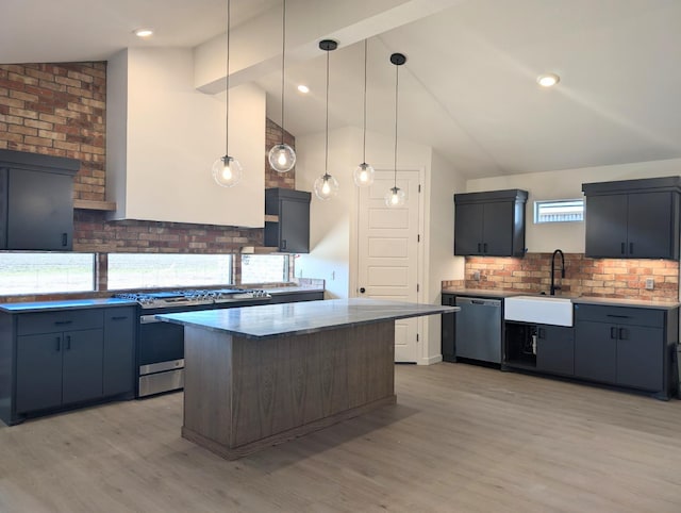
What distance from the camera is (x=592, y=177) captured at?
5.89m

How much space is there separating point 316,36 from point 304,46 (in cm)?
19

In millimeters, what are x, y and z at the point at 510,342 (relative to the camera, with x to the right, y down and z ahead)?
(2040, 1029, 6074)

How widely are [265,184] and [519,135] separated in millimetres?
3078

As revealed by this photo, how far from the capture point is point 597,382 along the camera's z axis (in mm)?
5293

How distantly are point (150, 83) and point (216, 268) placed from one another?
220cm

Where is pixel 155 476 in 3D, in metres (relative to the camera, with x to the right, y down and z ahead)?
(-1.12, 1.34, 3.08)

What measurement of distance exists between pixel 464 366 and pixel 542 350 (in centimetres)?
99

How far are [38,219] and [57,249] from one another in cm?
29

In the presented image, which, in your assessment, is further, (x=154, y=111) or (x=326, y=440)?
(x=154, y=111)

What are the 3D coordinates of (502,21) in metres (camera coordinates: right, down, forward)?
(1.26, -1.82, 3.91)

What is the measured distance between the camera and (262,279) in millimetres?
6586

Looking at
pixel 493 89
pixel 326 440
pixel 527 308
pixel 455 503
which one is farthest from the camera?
pixel 527 308

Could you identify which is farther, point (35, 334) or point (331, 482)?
point (35, 334)

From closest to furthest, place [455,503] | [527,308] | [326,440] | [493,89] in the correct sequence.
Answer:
[455,503]
[326,440]
[493,89]
[527,308]

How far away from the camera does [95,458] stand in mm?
3334

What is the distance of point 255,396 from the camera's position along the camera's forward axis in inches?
137

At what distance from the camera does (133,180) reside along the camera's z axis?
4.76 metres

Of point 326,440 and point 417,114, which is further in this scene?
point 417,114

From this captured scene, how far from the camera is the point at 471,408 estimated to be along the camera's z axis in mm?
4551

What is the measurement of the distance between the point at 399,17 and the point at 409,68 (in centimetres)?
139

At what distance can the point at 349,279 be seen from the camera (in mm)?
6117

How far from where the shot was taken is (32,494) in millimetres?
2838
